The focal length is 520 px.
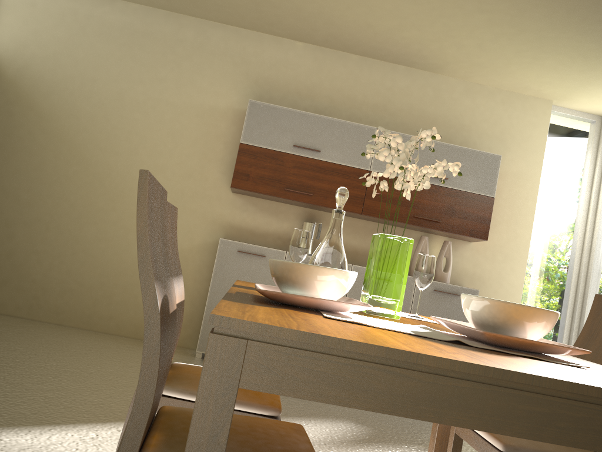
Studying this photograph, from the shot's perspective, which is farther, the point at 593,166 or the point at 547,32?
the point at 593,166

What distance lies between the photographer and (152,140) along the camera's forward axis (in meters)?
4.75

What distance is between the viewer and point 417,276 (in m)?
1.88

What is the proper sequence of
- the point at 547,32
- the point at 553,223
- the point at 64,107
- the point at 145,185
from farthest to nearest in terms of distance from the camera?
the point at 553,223 > the point at 64,107 > the point at 547,32 > the point at 145,185

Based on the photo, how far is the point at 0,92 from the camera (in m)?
4.66

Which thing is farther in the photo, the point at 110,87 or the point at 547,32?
the point at 110,87

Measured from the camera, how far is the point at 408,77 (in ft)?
16.5

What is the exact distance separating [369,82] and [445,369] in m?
4.47

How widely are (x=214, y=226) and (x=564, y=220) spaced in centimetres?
343

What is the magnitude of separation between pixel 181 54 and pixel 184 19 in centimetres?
34

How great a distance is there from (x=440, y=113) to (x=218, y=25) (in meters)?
2.26

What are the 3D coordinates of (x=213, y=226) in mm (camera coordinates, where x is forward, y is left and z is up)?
(4754, 796, -8)

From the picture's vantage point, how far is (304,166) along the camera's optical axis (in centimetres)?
452

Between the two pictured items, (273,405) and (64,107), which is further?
(64,107)

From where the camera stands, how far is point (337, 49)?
16.2 feet

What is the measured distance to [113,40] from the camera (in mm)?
4781

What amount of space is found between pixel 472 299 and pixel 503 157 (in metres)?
4.19

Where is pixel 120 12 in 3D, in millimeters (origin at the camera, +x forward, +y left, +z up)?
(4802, 1660, 1968)

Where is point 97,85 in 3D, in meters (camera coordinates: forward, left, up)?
(4.74, 1.85, 1.28)

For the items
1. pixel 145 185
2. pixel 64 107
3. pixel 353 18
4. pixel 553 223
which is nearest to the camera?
pixel 145 185

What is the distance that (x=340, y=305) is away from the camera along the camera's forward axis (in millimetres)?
1220

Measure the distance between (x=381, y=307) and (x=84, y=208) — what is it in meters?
3.79

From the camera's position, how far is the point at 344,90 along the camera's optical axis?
4.95m
